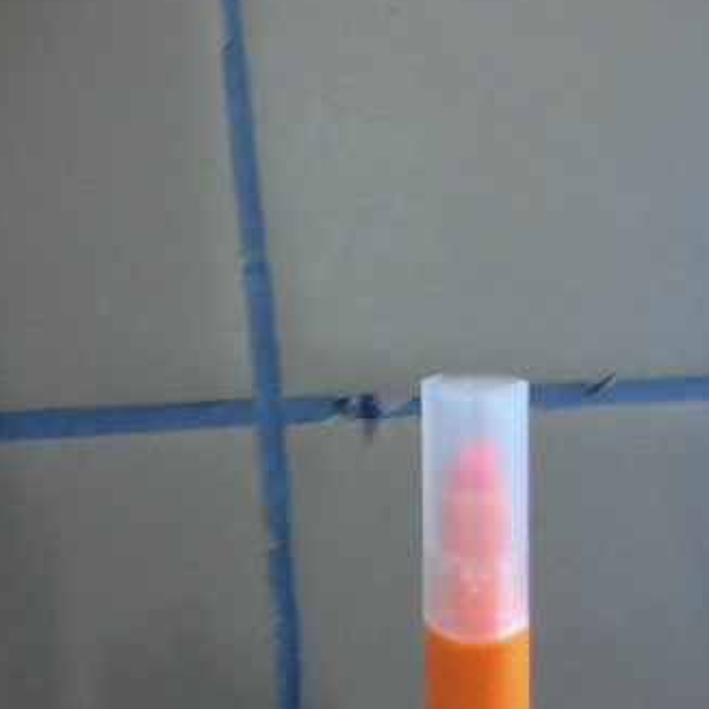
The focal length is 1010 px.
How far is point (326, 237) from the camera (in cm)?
36.9
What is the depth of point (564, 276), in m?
0.39
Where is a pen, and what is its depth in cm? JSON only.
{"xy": [473, 413], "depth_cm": 14.8}
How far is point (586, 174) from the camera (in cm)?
40.9
